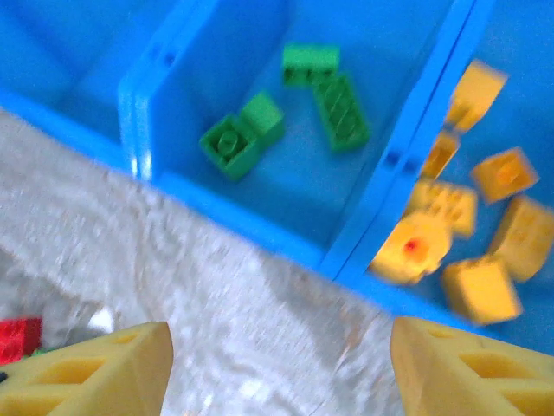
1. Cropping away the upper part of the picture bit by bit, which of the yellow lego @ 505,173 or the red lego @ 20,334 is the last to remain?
the red lego
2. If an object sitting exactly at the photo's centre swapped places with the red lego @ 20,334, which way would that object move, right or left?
left
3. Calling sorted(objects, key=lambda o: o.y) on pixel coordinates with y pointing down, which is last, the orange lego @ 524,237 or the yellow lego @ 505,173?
the orange lego
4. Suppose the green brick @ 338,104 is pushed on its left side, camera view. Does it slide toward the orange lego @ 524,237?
yes
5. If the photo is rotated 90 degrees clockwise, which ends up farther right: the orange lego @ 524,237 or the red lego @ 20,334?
the orange lego
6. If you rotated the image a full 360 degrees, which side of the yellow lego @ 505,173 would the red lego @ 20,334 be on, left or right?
left
